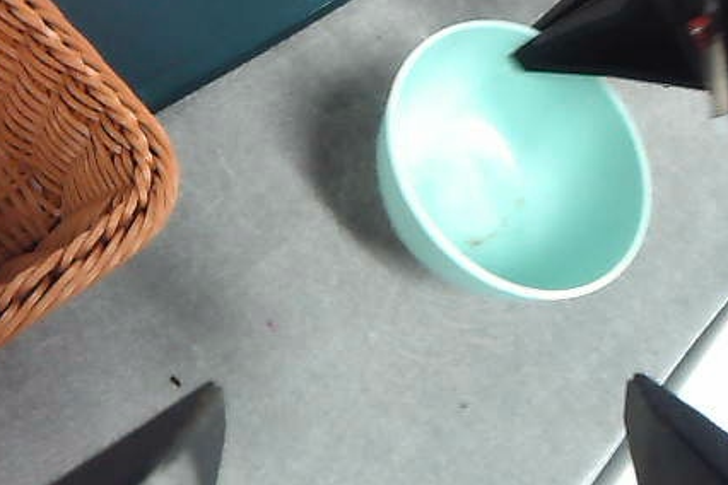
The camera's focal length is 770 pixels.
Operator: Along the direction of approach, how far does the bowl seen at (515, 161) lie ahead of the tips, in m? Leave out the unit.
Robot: 0.26
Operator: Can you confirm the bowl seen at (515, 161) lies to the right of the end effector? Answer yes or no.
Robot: Yes
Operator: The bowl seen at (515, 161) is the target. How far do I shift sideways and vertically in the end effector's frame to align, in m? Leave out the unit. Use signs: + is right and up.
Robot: 0.04, -0.04
